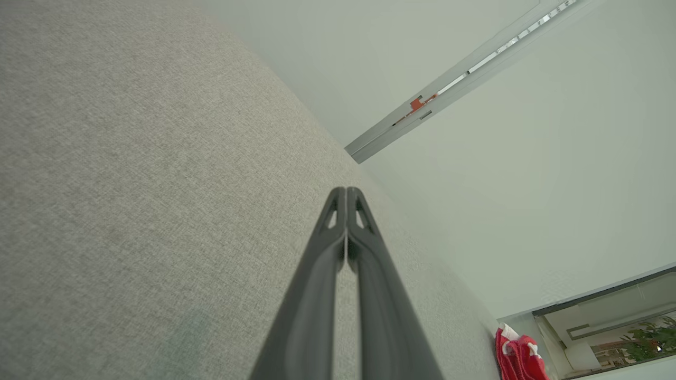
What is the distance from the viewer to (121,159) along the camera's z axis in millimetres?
162

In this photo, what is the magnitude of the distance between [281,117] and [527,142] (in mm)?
684

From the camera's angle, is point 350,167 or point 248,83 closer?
point 248,83

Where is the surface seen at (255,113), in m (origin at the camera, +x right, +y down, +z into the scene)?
(-0.094, -0.079, 0.295)

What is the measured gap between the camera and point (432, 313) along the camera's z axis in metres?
0.36

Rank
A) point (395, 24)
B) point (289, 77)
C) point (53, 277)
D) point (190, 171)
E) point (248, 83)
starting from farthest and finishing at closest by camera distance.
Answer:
point (289, 77) > point (395, 24) > point (248, 83) > point (190, 171) > point (53, 277)

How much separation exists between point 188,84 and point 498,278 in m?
1.13

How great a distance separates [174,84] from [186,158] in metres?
0.08

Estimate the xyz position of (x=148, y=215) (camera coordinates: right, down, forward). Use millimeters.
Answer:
(-118, 21, 158)

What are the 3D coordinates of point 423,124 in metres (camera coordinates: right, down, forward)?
(0.235, -0.160, 0.708)

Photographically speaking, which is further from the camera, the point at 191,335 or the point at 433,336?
the point at 433,336

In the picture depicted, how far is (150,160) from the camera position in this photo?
17.6 centimetres

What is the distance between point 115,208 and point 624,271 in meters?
1.38

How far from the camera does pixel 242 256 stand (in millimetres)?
190

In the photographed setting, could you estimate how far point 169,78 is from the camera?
0.23 meters

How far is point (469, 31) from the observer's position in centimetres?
58.0

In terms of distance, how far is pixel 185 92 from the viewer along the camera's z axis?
231 mm

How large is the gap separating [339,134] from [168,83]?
561 mm

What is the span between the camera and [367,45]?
2.059ft

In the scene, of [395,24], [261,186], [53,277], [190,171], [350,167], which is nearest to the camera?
[53,277]

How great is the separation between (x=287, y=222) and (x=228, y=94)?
0.503 feet

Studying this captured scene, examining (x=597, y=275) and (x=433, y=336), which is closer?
(x=433, y=336)

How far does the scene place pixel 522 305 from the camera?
3.324 ft
